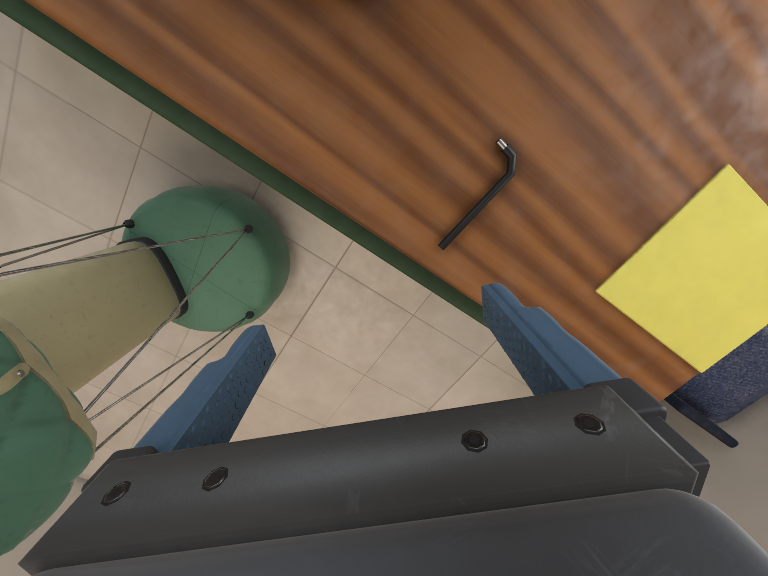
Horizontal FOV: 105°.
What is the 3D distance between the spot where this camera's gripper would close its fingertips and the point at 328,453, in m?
0.096

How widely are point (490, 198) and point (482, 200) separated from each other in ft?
0.034

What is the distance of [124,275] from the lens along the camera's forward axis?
0.811 metres

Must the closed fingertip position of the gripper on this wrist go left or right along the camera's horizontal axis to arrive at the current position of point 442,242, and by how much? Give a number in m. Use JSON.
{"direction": "right", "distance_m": 0.088}

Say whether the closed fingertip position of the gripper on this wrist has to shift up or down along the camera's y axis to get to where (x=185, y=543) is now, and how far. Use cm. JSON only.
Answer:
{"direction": "down", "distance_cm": 2.4}

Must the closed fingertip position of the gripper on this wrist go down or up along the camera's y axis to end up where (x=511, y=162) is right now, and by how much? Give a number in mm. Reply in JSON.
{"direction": "up", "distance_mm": 177}

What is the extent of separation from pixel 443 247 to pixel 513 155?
0.143 meters

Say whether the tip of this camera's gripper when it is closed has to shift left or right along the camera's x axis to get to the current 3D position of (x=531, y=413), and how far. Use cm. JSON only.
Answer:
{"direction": "right", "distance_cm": 3.4}

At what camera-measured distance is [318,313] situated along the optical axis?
1.299 meters

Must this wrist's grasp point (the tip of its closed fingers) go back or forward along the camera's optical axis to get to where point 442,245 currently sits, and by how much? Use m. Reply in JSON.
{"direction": "forward", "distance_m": 0.262}

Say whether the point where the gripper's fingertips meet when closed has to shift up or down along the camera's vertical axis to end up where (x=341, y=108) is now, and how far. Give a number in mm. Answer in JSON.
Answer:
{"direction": "up", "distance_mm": 237}

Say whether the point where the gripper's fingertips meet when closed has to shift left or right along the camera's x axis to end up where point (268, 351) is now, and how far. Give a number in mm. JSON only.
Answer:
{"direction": "left", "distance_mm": 54}

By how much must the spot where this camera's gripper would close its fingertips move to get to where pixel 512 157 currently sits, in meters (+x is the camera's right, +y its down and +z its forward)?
(0.167, -0.182, 0.218)

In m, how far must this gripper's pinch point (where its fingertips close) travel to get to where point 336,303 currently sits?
1.148

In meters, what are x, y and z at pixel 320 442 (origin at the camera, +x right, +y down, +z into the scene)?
(-0.013, 0.032, 0.060)

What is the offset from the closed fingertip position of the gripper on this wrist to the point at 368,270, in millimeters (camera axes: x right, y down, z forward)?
(-60, -90, 1071)

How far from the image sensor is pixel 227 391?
0.112 m

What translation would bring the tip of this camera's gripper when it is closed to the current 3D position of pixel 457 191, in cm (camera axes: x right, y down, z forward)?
(10.5, -14.8, 24.5)

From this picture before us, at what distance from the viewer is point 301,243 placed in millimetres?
1176
